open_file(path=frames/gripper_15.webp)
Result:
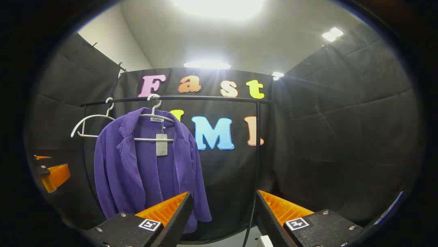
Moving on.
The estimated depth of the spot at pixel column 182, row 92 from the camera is 1191 millimeters.
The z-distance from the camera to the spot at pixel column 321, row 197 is 471 millimeters.
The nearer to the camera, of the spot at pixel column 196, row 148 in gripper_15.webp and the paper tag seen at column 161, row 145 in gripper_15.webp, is the paper tag seen at column 161, row 145 in gripper_15.webp.
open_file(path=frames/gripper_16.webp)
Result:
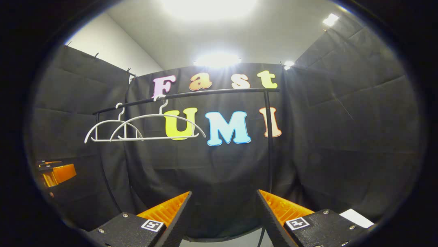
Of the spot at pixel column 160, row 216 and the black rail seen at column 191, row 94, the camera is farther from the black rail seen at column 191, row 94.
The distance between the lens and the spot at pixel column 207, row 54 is 2488 millimeters.
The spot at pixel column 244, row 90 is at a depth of 463 millimeters.
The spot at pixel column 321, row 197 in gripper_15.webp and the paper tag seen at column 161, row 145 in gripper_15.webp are 929 millimeters apart.
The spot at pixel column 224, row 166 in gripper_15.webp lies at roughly 973 millimeters from the camera.
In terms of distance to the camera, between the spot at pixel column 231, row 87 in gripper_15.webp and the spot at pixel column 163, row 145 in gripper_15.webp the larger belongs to the spot at pixel column 231, row 87 in gripper_15.webp.
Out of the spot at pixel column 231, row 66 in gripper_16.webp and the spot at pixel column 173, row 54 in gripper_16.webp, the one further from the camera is the spot at pixel column 173, row 54 in gripper_16.webp.
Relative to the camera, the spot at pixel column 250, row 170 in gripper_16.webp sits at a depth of 942 millimeters.
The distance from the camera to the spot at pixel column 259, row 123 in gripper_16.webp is 1048 millimeters.
